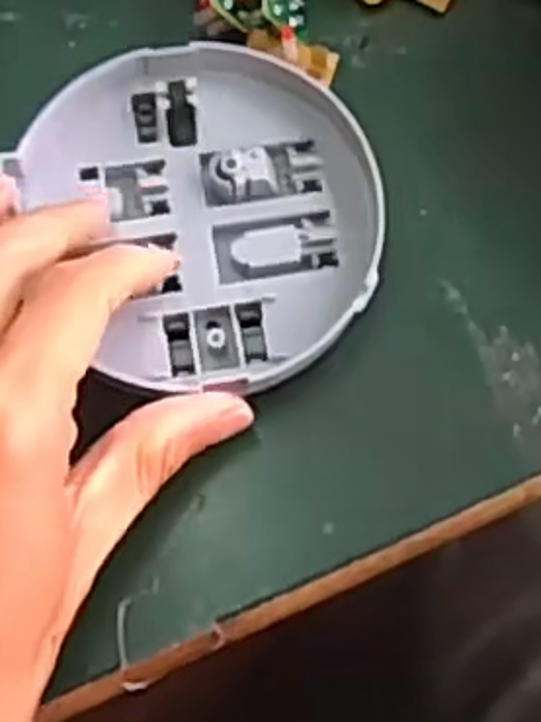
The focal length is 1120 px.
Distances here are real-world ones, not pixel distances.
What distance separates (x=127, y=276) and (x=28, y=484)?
2.44 inches

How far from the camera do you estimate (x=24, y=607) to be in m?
0.244

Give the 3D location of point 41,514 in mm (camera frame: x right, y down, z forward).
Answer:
(-47, 31, 244)

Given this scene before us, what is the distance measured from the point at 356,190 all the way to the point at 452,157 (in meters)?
0.036

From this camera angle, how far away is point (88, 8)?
0.359 m

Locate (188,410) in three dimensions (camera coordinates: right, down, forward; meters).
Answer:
(-0.021, 0.012, 0.291)

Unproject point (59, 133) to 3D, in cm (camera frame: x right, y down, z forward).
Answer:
(-6.2, -6.6, 32.3)

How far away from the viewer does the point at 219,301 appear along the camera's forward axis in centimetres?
31.7

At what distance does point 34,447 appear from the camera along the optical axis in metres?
0.240

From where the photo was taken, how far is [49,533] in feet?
0.807

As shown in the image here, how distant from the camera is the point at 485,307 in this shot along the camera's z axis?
0.325 meters

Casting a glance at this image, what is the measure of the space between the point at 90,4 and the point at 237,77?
64mm

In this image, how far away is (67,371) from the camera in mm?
253

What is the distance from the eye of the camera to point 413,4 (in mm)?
358

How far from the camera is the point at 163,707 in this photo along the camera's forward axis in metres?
0.718
